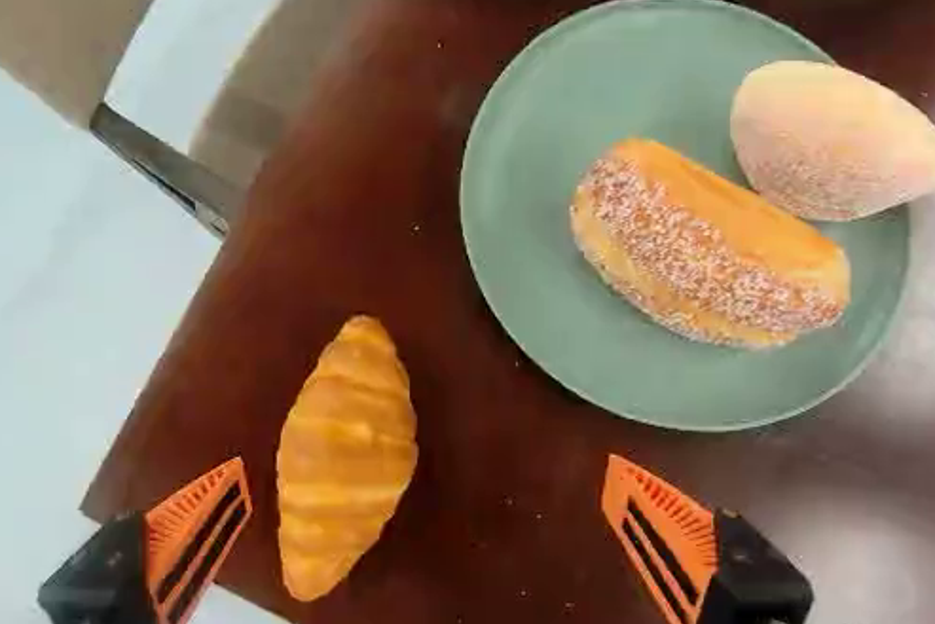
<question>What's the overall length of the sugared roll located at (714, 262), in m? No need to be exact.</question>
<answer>0.13 metres</answer>
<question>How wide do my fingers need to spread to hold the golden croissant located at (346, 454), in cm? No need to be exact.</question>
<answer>7 centimetres</answer>
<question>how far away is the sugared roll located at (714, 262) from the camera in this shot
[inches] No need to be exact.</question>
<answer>8 inches</answer>
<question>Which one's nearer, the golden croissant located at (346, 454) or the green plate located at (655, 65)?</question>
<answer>The golden croissant</answer>
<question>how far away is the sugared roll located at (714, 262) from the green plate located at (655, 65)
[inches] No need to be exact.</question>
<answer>6 inches</answer>
